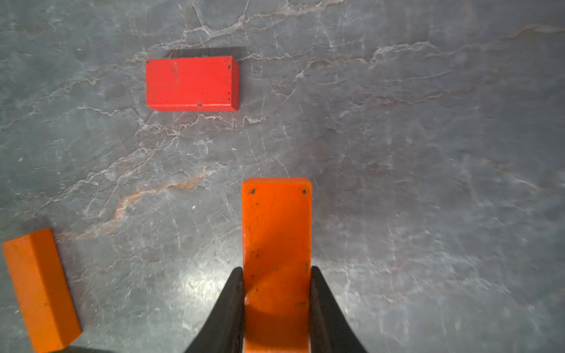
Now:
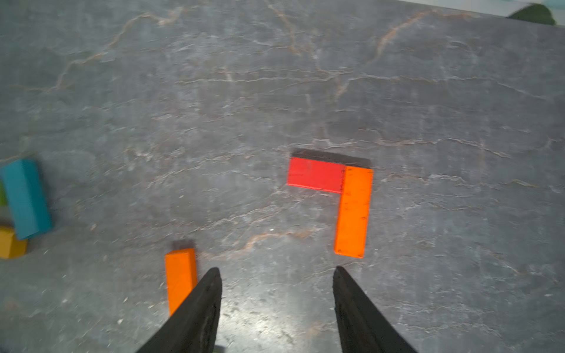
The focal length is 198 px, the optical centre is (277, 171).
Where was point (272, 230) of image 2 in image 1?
[146, 186]
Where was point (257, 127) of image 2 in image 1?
[99, 32]
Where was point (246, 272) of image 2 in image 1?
[123, 250]
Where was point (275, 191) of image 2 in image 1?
[141, 126]
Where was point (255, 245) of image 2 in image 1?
[128, 211]
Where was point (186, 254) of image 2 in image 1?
[28, 238]
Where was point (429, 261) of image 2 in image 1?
[385, 193]
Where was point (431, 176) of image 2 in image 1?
[378, 50]
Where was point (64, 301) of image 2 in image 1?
out of view
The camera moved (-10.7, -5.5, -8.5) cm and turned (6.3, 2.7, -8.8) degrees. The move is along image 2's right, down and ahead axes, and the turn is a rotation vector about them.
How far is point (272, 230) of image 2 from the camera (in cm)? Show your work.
In image 1: (146, 186)
Lens distortion: small
Corrected for the turn = (146, 186) rotated by (-6.3, -2.7, 8.8) degrees = (128, 187)
Disparity in x = 128 − 272 = -144 px
Pixels from centre = 128 − 277 = -149 px
Depth = (focal length × move right − pixels from centre × move ahead) ÷ disparity = (198 × (-10.7) − (-149) × (-8.5)) ÷ (-144) = (-2118.6 − 1266.5) ÷ (-144) = -3385.1 ÷ (-144) = 23.5 cm
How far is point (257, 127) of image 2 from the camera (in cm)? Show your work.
In image 1: (99, 32)
Lens distortion: small, but non-square pixels can throw off triangulation
Depth ≈ 24.6 cm
